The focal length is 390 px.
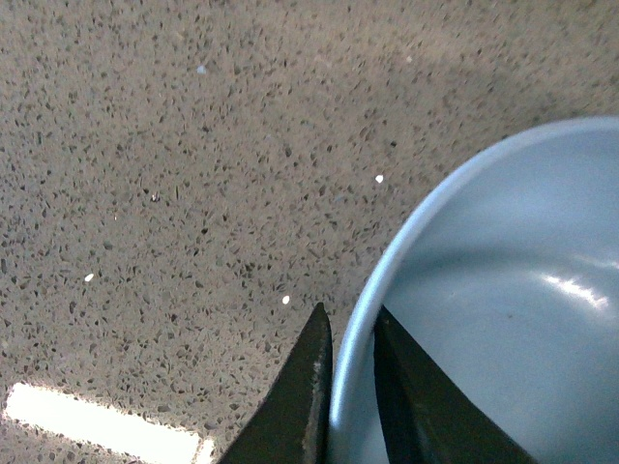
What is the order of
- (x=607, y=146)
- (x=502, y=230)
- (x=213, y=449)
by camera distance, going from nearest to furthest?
(x=607, y=146)
(x=502, y=230)
(x=213, y=449)

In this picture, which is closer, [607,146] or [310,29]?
[607,146]

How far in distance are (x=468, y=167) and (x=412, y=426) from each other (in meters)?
0.057

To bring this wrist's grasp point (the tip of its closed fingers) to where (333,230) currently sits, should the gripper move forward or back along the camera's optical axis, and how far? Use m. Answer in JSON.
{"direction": "forward", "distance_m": 0.036}

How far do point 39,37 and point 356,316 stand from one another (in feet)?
0.544

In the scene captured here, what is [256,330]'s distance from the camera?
13.6 cm

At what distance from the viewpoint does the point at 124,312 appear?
13.9 centimetres

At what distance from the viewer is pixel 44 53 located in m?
0.150

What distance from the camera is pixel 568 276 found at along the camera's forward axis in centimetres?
12.1

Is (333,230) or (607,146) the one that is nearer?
(607,146)

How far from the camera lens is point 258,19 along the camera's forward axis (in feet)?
0.480

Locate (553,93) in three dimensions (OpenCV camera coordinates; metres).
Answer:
(0.088, -0.052, 0.138)

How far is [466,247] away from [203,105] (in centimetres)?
10.5

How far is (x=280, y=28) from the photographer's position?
14.5cm

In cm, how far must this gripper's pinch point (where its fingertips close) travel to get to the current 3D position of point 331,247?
4.0

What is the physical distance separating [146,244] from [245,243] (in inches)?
1.44

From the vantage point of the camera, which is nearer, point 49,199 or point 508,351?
point 508,351

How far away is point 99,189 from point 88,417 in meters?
0.082

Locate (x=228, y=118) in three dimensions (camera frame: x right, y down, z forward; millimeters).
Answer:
(-30, -44, 143)

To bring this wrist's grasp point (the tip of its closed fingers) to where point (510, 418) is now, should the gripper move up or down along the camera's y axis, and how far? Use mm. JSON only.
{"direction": "down", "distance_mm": 37}

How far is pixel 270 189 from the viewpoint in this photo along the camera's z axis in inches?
5.51

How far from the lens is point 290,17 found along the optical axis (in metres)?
0.146

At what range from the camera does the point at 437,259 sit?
0.114 meters

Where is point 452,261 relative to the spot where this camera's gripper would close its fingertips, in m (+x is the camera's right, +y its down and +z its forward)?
(0.034, -0.014, 0.014)

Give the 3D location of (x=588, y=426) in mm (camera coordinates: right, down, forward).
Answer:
(88, 60, 121)

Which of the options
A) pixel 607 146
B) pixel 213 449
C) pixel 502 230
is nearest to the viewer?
pixel 607 146

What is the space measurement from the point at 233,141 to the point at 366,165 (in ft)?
0.162
